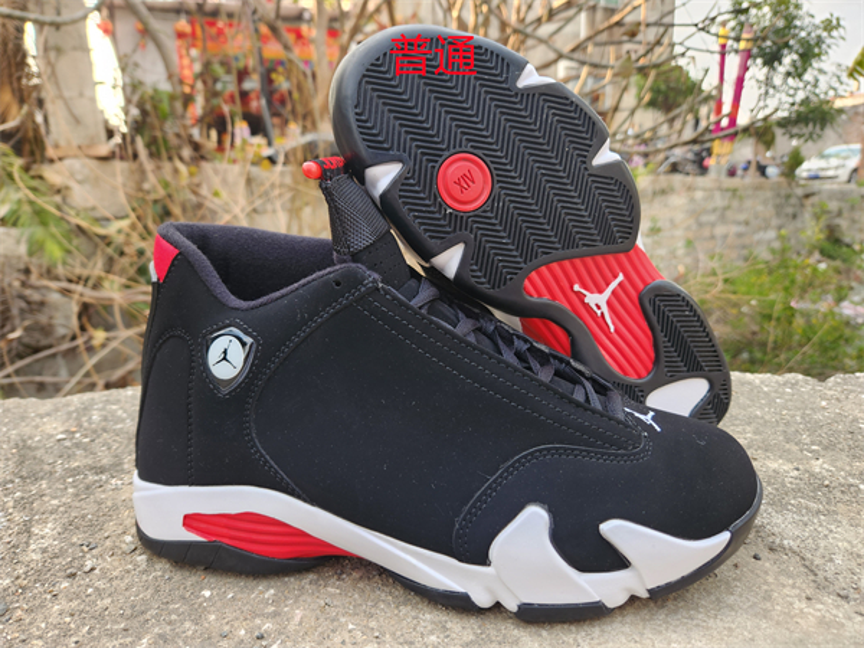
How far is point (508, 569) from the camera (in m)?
0.255
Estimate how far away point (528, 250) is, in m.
0.325
